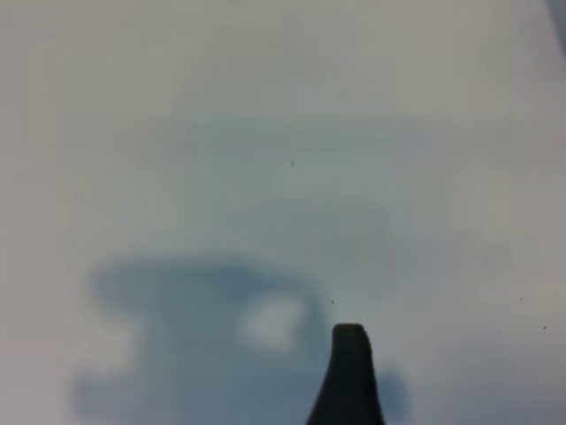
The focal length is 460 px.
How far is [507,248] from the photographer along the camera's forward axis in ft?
1.060

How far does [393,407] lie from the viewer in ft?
0.887

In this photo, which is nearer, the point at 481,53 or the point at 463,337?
the point at 463,337

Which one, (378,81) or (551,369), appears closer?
(551,369)

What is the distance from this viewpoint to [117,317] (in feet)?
0.989

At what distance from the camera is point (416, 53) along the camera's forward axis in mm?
430

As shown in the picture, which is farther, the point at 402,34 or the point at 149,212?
the point at 402,34

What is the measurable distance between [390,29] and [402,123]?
4.70 inches

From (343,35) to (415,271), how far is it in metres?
0.246

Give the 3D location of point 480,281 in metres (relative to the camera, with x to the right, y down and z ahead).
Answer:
(0.130, 0.054, 0.311)

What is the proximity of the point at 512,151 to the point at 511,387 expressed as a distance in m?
0.182

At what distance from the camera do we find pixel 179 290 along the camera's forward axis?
31.1cm

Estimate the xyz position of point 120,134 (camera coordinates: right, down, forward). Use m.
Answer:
(-0.140, -0.056, 0.383)

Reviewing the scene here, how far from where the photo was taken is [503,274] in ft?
1.028

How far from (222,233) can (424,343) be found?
156 mm

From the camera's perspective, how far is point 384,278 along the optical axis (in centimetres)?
31.3

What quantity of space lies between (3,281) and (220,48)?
0.877 ft

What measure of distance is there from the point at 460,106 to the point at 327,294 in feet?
0.675

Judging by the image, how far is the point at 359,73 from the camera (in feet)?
1.368

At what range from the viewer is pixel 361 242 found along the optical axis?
1.077ft

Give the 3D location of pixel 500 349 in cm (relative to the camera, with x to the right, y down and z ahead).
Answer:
(13.2, 9.3, 28.7)
